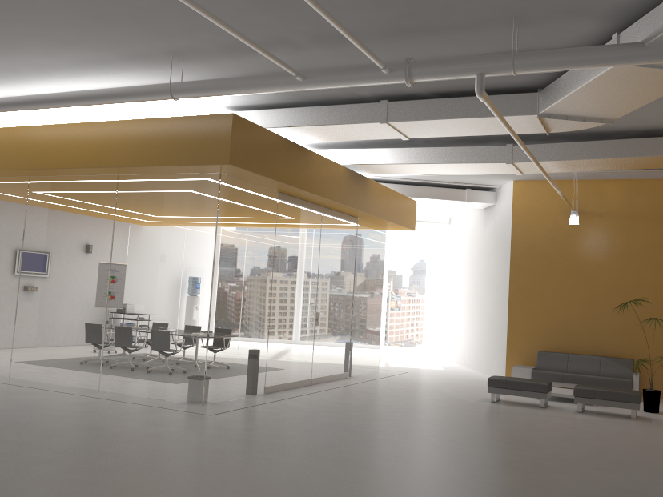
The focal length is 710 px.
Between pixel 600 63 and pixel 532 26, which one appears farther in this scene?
pixel 532 26

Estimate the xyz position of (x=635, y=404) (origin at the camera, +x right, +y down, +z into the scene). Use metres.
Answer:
(4.80, 2.46, 11.30)

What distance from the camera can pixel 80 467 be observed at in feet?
20.4

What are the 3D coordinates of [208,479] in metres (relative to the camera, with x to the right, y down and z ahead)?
(-1.05, 1.98, 6.09)

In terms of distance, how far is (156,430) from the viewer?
803 centimetres

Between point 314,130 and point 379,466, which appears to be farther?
point 314,130

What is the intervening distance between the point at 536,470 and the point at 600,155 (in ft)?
19.1

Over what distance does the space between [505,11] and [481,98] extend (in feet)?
2.83

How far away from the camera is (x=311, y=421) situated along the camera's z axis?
9.24m

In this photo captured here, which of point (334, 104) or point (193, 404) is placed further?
point (334, 104)

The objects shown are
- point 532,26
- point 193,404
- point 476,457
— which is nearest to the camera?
point 532,26

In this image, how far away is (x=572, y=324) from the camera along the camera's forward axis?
1527 centimetres

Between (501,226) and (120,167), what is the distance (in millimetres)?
9566

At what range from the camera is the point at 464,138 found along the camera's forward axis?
1233 centimetres

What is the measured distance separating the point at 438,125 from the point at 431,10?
120 inches

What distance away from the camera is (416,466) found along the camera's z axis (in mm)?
7107

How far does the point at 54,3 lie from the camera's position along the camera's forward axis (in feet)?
24.2

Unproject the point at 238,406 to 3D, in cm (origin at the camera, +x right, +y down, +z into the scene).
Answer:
(-131, 223, 1001)

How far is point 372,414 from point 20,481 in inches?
214

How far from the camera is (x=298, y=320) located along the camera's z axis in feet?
40.9

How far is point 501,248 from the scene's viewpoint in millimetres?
16564

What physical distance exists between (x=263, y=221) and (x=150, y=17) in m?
4.28

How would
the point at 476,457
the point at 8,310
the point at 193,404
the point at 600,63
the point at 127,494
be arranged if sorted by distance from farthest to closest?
the point at 8,310
the point at 193,404
the point at 476,457
the point at 600,63
the point at 127,494
